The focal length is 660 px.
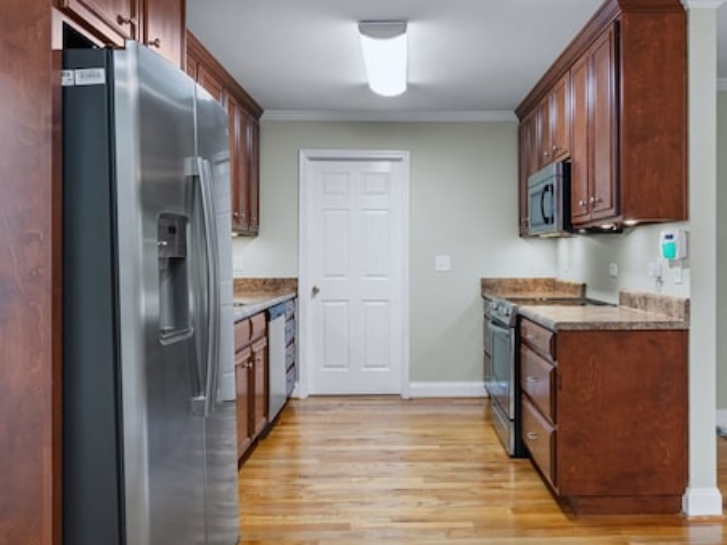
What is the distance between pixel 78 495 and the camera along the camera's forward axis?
1708 millimetres

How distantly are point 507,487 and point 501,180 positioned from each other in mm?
2856

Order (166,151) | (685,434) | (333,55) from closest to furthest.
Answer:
1. (166,151)
2. (685,434)
3. (333,55)

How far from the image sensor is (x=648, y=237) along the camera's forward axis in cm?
340

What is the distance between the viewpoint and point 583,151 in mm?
3467

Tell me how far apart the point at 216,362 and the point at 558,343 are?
61.2 inches

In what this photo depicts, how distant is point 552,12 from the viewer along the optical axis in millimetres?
3093

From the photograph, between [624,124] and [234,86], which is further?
[234,86]

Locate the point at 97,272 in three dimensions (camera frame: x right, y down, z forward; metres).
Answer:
(-0.65, 0.00, 1.68)

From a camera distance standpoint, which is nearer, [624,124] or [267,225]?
[624,124]

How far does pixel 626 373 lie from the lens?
2.90 meters

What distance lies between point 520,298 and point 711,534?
2235 mm

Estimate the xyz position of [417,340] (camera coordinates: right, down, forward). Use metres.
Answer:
(0.46, 0.56, 5.53)

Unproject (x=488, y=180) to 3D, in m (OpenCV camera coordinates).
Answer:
(1.05, -0.77, 5.48)

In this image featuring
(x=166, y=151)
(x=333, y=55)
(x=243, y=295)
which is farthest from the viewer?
(x=243, y=295)

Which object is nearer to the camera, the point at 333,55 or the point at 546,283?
the point at 333,55

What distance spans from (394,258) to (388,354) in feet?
2.67

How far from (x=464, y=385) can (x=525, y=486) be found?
215 cm

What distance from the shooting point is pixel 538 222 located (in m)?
4.33

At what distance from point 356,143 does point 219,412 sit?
356 cm

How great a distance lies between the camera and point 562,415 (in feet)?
9.68

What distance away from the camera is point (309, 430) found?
458 cm

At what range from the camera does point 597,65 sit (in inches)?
126
